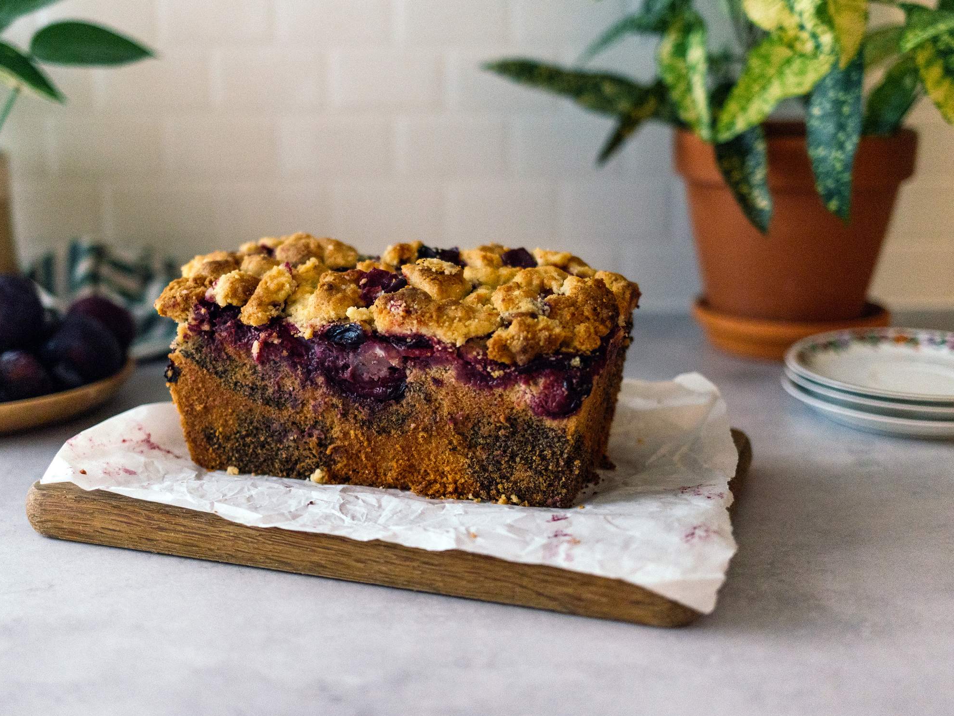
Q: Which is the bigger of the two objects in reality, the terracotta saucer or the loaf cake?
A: That's the loaf cake.
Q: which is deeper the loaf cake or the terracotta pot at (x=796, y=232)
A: Probably the terracotta pot.
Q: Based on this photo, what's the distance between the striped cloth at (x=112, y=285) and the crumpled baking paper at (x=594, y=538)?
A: Roughly 0.525 meters.
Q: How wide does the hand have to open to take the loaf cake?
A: I'd estimate 0.119 meters.
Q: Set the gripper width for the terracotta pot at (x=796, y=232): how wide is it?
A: Maybe 0.149 meters.
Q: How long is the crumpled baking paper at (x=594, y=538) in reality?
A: It measures roughly 0.335 meters.
